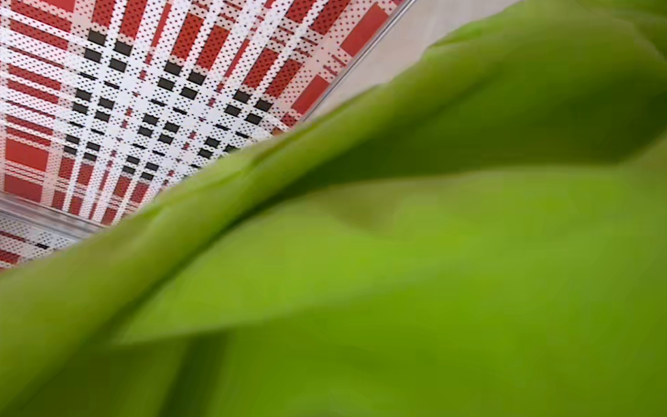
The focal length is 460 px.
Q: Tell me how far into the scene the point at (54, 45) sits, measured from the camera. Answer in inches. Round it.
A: I'd say 20 inches.
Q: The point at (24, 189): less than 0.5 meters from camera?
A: No.
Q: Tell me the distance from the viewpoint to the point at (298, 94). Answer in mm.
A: It's roughly 619 millimeters from the lens.
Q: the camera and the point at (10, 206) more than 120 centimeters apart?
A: No.
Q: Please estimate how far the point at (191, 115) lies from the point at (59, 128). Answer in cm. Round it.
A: About 22 centimeters, straight-line.
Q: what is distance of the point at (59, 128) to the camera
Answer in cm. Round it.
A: The camera is 64 centimeters from the point at (59, 128).
